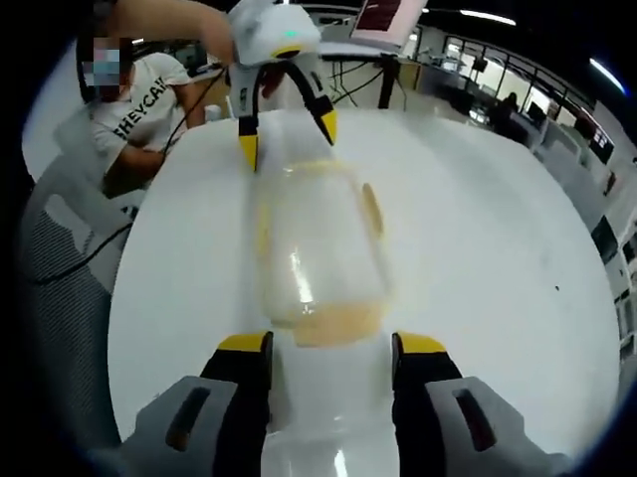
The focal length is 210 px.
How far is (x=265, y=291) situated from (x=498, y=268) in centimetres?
25.2

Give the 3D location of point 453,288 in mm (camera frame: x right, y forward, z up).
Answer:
(121, 171, -45)

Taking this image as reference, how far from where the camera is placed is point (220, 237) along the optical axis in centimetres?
19.3

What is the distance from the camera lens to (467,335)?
0.475ft

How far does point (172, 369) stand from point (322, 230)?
191 mm

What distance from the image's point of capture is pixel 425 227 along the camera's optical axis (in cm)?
21.3

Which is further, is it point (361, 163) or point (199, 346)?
point (361, 163)

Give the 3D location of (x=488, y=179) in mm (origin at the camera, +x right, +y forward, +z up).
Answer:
(298, 291, 115)

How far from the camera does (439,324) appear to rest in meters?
0.152

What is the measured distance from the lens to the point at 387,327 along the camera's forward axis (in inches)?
5.97

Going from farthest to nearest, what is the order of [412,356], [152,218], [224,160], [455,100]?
1. [455,100]
2. [224,160]
3. [152,218]
4. [412,356]

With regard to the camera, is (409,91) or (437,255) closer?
(437,255)

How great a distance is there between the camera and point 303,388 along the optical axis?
0.404ft

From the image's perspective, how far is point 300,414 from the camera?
0.364 feet

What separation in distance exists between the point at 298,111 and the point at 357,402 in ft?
1.570

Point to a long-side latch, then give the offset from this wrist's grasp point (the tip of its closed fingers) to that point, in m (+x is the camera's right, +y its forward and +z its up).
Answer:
(371,207), offset (0.038, 0.095, 0.093)

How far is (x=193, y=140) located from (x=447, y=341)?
0.490 meters

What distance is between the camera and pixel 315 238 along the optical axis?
0.643 ft
